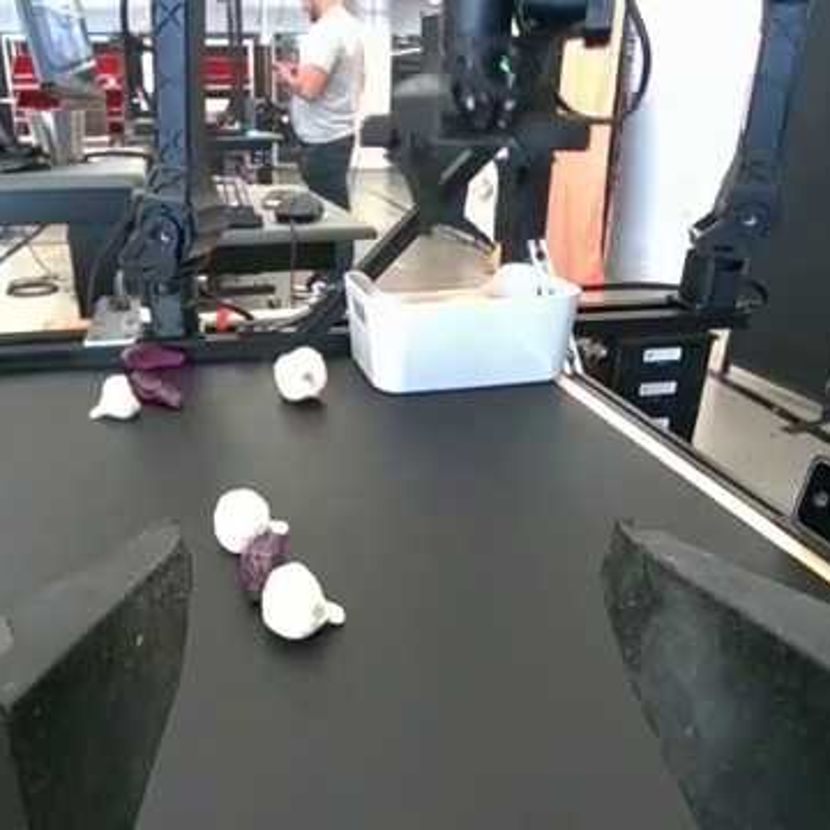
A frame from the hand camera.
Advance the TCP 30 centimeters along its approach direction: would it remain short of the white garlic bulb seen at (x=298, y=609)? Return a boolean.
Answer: False
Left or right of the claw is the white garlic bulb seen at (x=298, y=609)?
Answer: Left.
